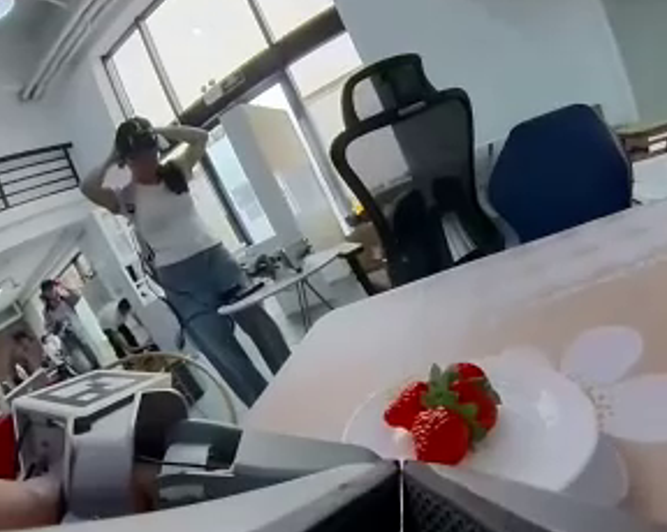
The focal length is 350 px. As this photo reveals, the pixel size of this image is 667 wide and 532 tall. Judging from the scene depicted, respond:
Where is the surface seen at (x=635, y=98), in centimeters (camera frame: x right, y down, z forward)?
(292.2, -177.4, 253.4)

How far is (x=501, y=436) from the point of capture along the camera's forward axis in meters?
0.160

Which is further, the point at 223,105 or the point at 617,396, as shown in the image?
the point at 223,105

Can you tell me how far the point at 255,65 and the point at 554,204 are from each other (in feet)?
13.796

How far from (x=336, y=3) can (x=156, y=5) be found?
2.893 metres

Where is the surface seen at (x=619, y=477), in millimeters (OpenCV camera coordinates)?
(151, 115, 130)

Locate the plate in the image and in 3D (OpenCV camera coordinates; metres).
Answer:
[547, 429], at (0.107, 0.084, 0.145)

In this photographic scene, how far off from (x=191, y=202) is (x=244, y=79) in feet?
10.806

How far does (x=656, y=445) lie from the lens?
13.0cm

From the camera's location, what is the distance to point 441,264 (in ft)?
3.793

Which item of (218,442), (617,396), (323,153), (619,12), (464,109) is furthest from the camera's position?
(323,153)

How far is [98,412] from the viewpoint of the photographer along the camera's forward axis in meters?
0.134

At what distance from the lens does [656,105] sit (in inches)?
96.73

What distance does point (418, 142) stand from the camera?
1.055 m

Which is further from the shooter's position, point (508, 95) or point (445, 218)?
point (508, 95)

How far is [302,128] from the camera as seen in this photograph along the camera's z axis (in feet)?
13.645

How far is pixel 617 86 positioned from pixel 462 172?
3.043m

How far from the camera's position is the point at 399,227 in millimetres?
1141
